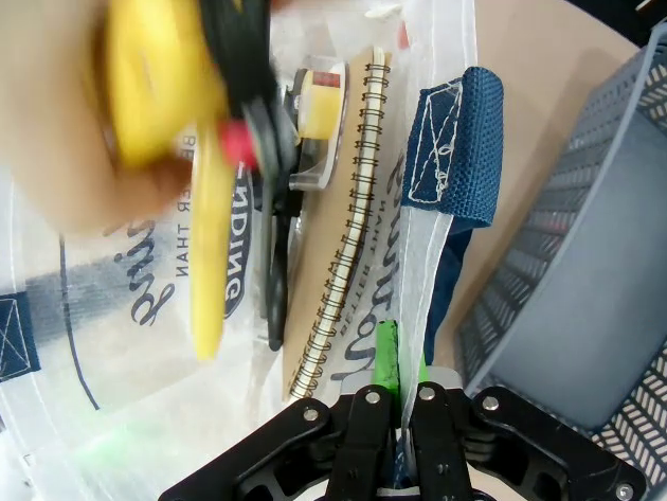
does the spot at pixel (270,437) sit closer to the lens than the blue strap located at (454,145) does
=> yes
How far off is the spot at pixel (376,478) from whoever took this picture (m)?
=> 0.072
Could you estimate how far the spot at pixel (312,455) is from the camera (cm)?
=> 9.1
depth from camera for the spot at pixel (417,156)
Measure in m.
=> 0.128
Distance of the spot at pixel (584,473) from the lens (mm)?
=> 60
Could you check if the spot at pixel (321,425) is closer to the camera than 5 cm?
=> no
